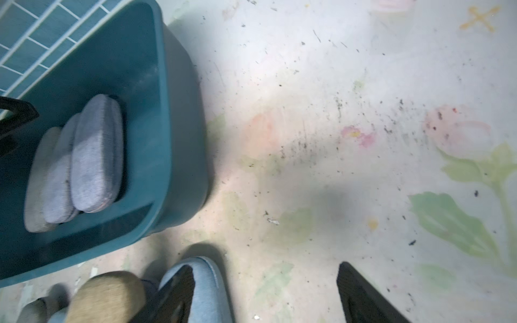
After mirroring the image left-to-right, is the teal tub at (x=131, y=62) on the left or right side?
Right.

Is there more horizontal room between the teal tub at (x=131, y=62) and the right edge of the photo than between it and the left edge?
Yes.

